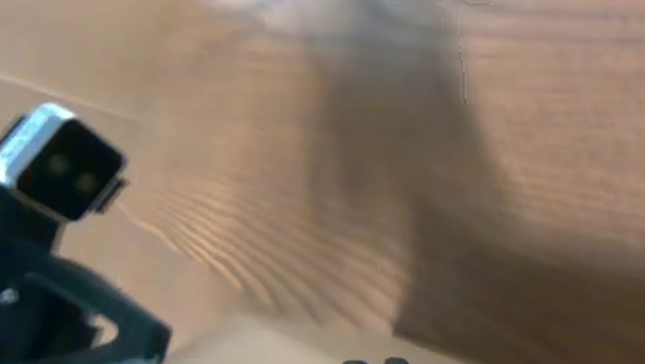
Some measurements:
Find which of the point at [495, 341] and the point at [239, 193] lies farther from the camera.
A. the point at [495, 341]
B. the point at [239, 193]
-> B
Find which of the point at [209, 214] and the point at [13, 4] lies farther from the camera.
A. the point at [209, 214]
B. the point at [13, 4]
-> B
Find which of the point at [227, 292] and the point at [103, 221] lies farther from the camera.
A. the point at [227, 292]
B. the point at [103, 221]
-> B
What distance is the point at [294, 219] from the camera at?
A. 0.204 m
B. 0.438 m
-> B
Measure how far the point at [209, 214] and the point at [495, 341] are from each other.
A. 0.083 m
B. 0.173 m
C. 0.363 m
-> C
Could you work out the distance between the point at [227, 292] and the point at [103, 221]?
A. 0.176 m
B. 0.349 m
C. 0.693 m
-> B
How far from the point at [294, 219] is the point at [13, 4]?
A. 1.890 m
B. 0.534 m
C. 1.005 m
D. 3.555 m
-> B
